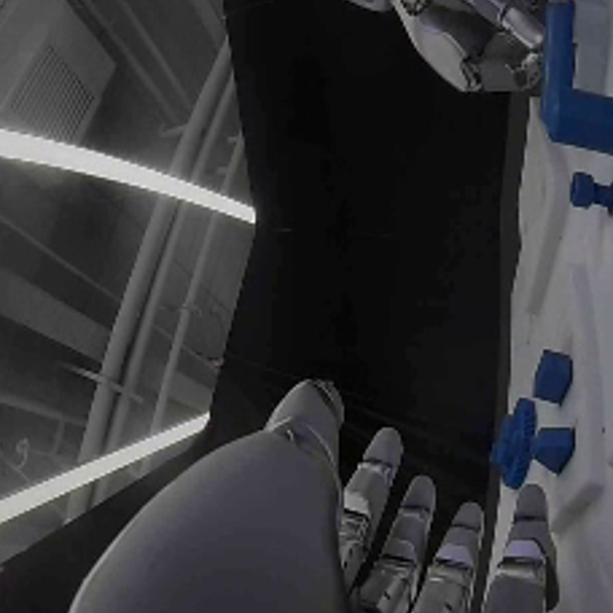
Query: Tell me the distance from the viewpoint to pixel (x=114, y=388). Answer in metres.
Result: roughly 2.064 m
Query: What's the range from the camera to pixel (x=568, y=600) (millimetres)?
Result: roughly 107 mm
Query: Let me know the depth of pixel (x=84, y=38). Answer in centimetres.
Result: roughly 198.8 cm
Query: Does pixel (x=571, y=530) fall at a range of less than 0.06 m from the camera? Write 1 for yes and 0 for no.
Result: 0
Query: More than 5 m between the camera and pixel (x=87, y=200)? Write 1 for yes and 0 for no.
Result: 0
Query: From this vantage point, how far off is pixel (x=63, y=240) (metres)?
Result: roughly 2.075 m
